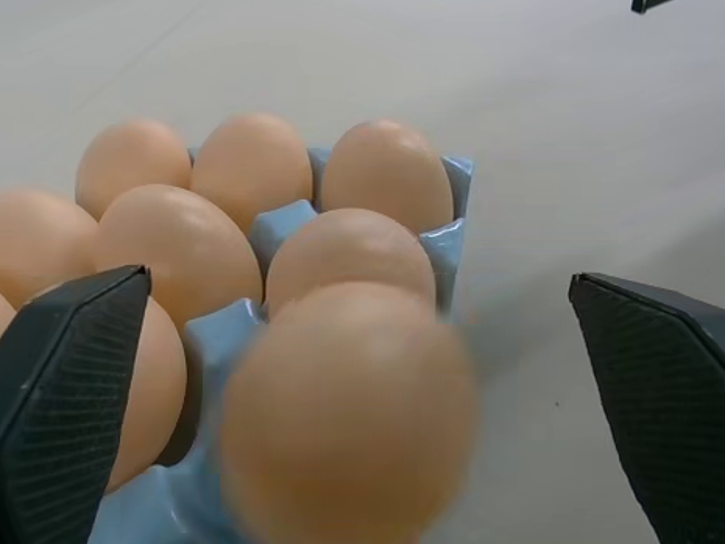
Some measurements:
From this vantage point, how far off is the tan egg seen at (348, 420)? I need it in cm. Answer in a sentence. Looking through the camera, the tan egg seen at (348, 420) is about 9.4 cm away.
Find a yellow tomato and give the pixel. I can't see the yellow tomato here.
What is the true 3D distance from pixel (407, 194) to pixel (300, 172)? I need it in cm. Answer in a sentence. The vector from pixel (407, 194) to pixel (300, 172) has a length of 3.7 cm.
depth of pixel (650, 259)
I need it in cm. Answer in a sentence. Looking through the camera, pixel (650, 259) is about 20.5 cm away.
